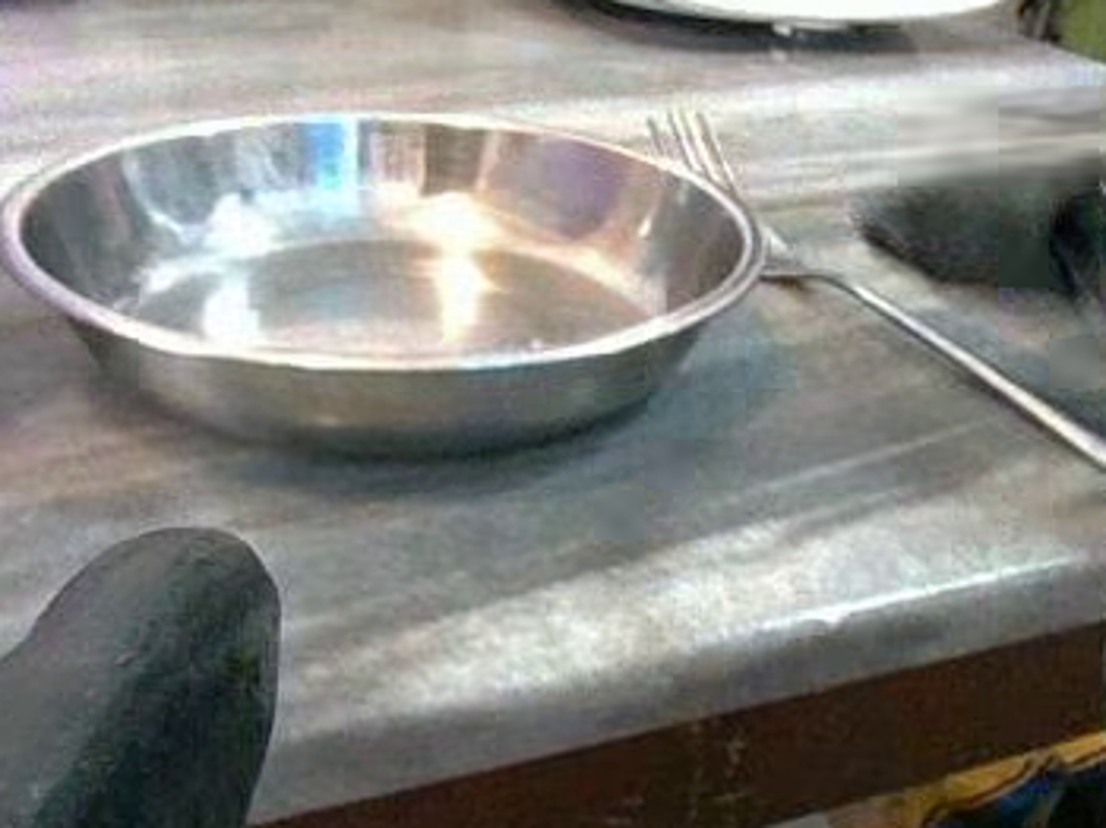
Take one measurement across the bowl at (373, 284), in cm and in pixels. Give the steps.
Real size ≈ 13.7 cm
Endpoints: (20, 284), (753, 284)
Apparent size = 753 − 20 = 733 px
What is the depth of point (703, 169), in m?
0.409
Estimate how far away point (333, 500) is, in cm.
23.1
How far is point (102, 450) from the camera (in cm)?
23.9
